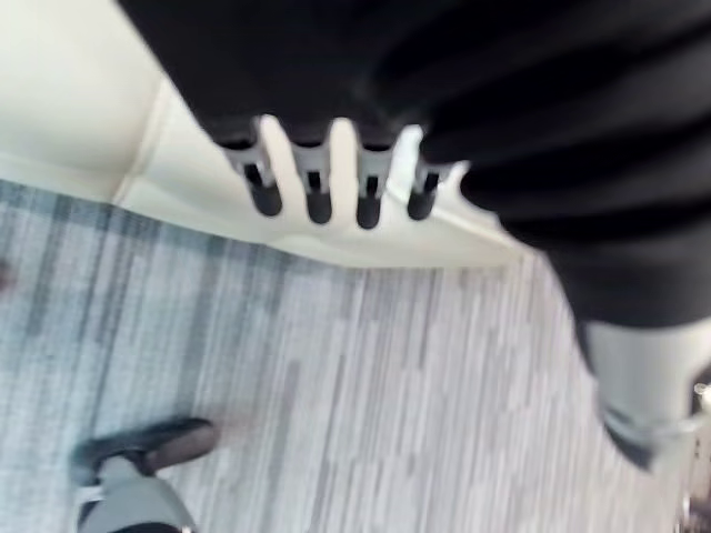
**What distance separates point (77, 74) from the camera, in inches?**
The distance between the lens and point (77, 74) is 6.6 in.

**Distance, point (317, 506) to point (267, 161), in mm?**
The 3D distance between point (317, 506) and point (267, 161) comes to 783 mm.

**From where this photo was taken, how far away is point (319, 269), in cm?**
Looking through the camera, point (319, 269) is about 69.5 cm away.

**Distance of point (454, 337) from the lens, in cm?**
Point (454, 337) appears at a camera distance of 96.4 cm.

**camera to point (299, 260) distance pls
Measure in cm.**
Relative to the camera, point (299, 260) sits at a depth of 66.5 cm.

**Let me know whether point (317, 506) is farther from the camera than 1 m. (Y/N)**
N.

